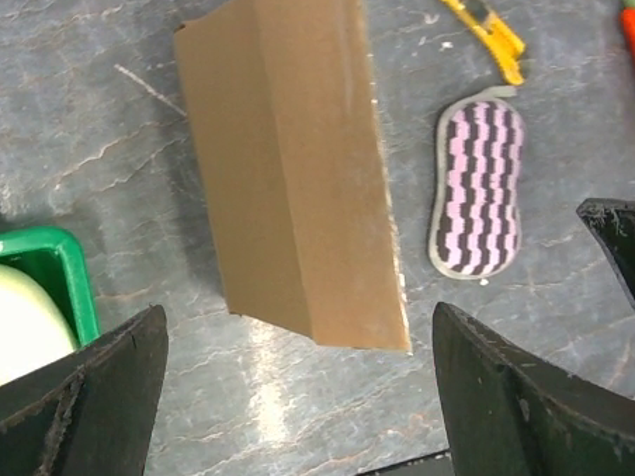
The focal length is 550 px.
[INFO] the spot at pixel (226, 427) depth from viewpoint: 16.2 inches
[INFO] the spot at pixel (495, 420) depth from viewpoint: 3.9 inches
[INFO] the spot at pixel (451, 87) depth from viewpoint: 17.8 inches
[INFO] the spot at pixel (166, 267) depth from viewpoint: 15.0 inches
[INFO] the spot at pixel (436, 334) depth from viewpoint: 5.7 inches
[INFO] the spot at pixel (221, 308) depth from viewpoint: 15.7 inches
